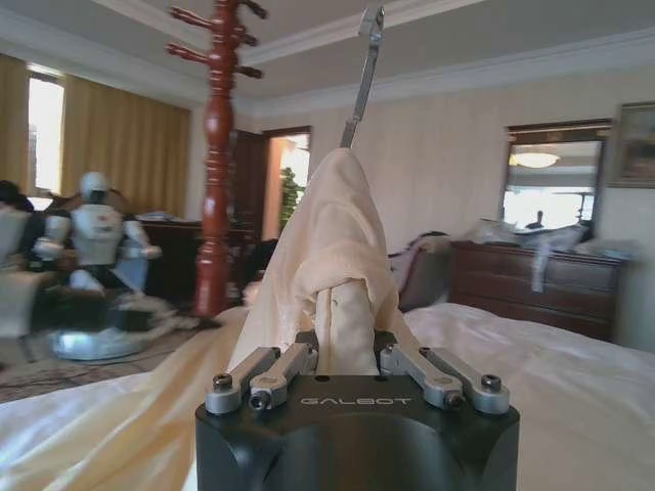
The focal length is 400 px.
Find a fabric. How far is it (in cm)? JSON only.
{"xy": [124, 135], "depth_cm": 493.1}
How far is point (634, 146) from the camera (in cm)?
288.3
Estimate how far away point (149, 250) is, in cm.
262.4
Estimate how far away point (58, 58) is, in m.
3.93
